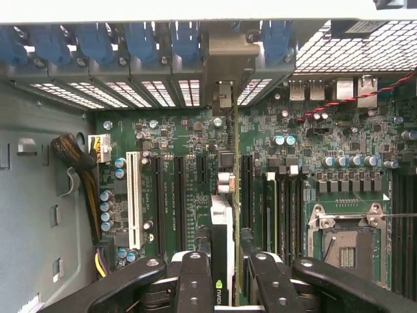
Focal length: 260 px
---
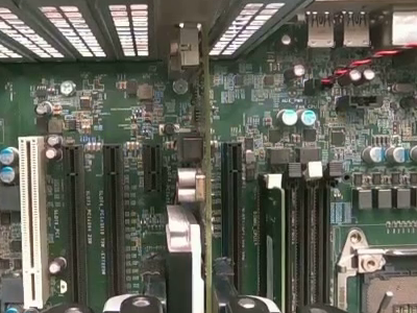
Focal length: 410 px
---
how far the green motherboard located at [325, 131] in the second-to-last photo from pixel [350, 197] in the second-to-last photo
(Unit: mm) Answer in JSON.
{"value_mm": 69}
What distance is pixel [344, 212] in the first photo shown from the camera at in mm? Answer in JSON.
{"value_mm": 241}
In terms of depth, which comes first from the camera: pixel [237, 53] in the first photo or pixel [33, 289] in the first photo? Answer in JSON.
{"value": "pixel [237, 53] in the first photo"}
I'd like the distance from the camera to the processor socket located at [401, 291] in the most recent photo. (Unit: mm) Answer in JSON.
{"value_mm": 234}
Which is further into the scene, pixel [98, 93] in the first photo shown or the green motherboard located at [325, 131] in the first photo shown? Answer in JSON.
{"value": "green motherboard located at [325, 131] in the first photo shown"}
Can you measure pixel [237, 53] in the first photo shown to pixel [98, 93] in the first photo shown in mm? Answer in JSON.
{"value_mm": 99}
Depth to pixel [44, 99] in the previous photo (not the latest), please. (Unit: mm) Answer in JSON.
{"value_mm": 167}
